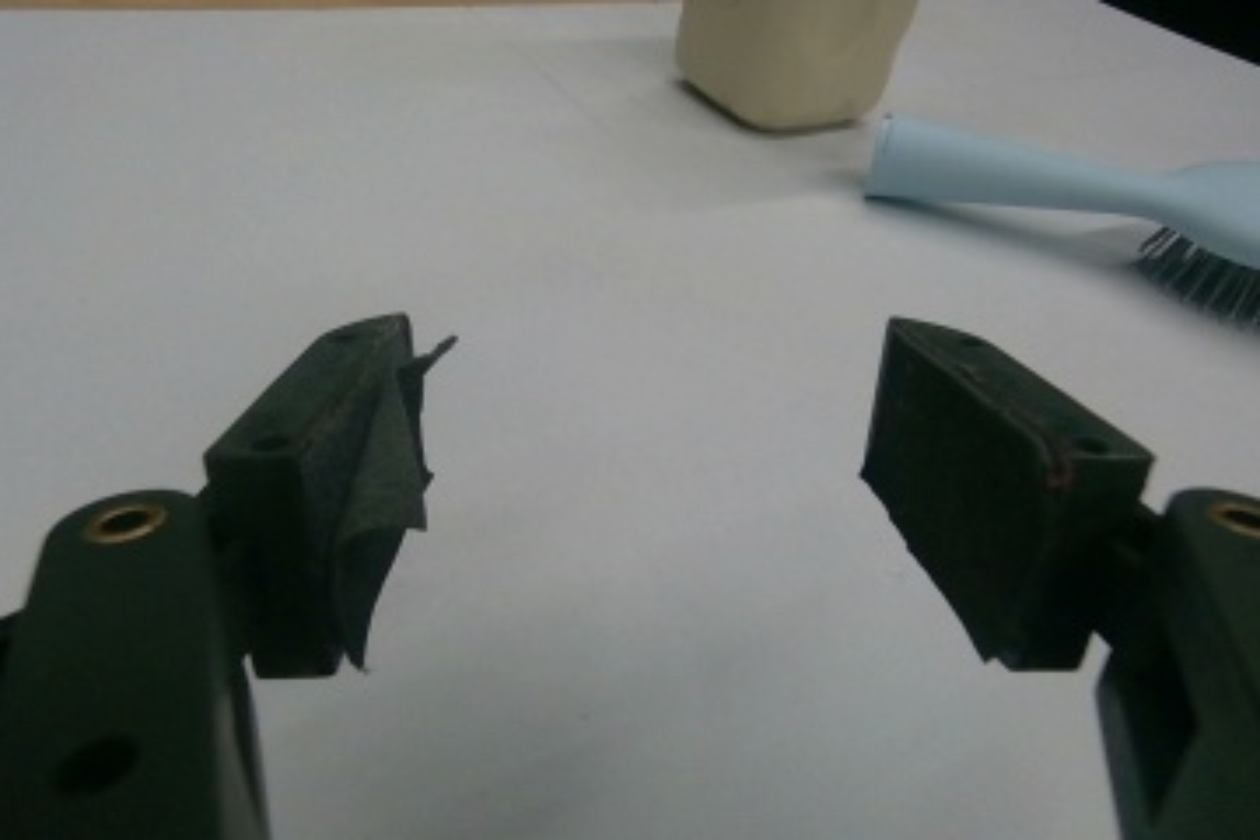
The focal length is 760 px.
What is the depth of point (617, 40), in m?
0.411
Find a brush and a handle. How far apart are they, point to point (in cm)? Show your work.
Brush: pixel (1244, 253), depth ≈ 25.5 cm
Handle: pixel (936, 166), depth ≈ 28.6 cm
Offset in the image plane ≈ 10.0 cm
Depth offset = 28.6 - 25.5 = 3.1 cm
Distance = √(offset in the image plane² + depth offset²) = √(10.0² + 3.1²) = 10.5 cm
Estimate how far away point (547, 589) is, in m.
0.155
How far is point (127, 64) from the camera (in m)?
0.312
